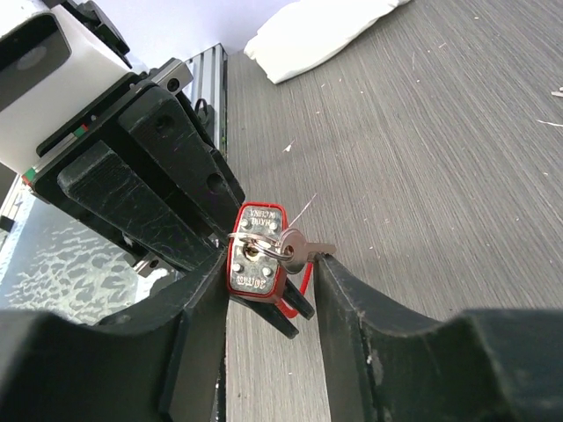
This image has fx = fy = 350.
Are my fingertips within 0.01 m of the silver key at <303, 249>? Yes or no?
no
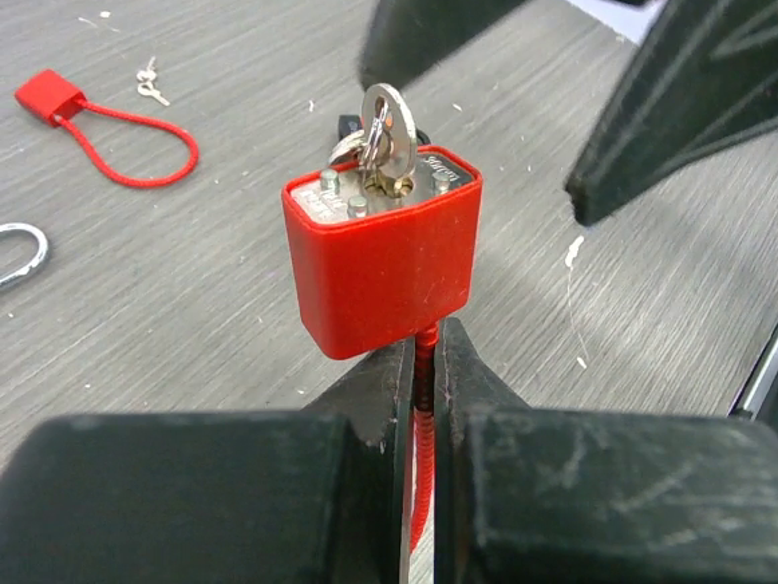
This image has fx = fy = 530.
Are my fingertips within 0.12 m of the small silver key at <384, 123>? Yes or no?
yes
